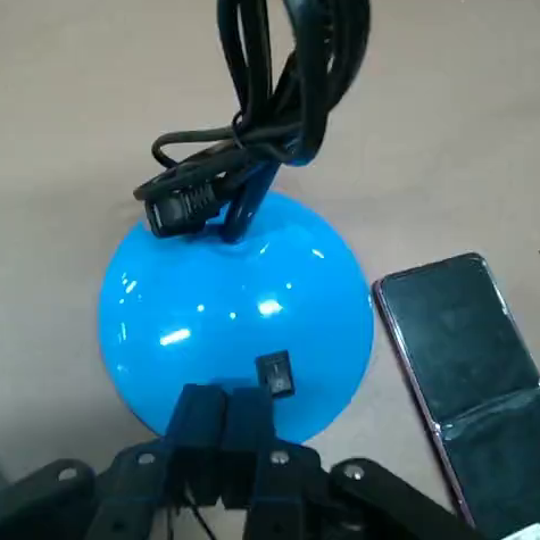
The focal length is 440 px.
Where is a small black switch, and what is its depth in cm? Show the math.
Position in the image: (274, 373)
Opposite edges: (271, 352), (278, 398)
Size in pixels = √((278 − 271)² + (398 − 352)²) = 47 px
Real size ≈ 2.0 cm
Distance = focal length × real size / size in pixels = 440 × 2.0 / 47 = 18.7 cm
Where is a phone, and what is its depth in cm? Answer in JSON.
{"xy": [491, 393], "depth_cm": 23.3}
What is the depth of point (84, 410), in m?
0.200
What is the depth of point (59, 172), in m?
0.234
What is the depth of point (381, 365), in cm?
23.4
